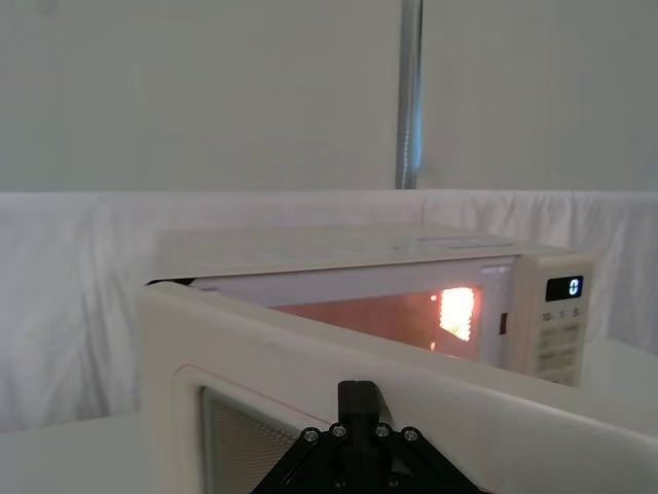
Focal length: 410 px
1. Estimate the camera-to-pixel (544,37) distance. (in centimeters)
101.5 centimeters
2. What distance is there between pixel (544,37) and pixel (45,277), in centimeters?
118.5 centimeters
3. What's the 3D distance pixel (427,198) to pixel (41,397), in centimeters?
68.6 centimeters
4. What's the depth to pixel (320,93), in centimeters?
88.2 centimeters
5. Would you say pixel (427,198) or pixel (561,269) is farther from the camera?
pixel (427,198)
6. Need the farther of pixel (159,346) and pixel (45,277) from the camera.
pixel (45,277)
